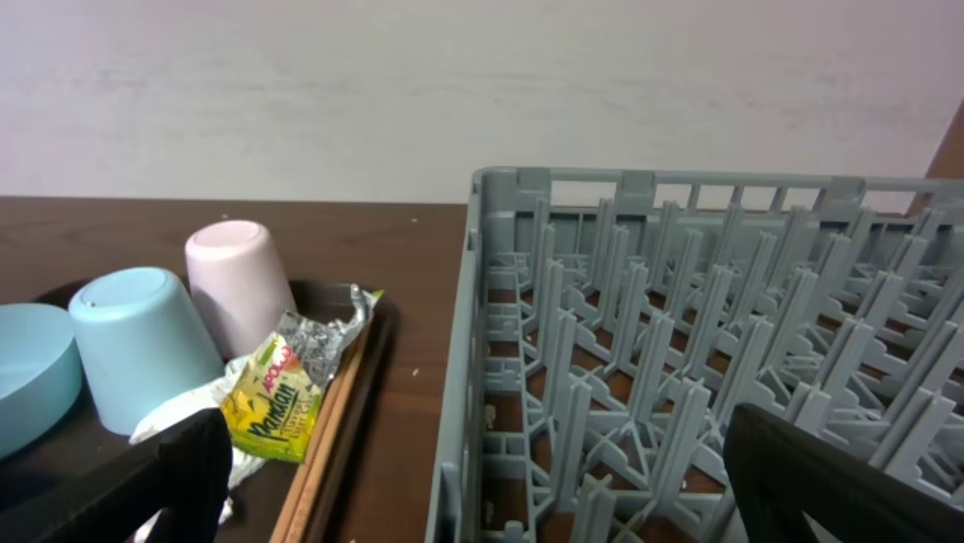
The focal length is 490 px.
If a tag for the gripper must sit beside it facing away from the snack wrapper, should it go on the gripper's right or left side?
right
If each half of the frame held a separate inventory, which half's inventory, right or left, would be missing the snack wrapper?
right
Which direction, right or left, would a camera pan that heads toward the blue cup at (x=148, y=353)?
left
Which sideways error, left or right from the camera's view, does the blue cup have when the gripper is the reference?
left
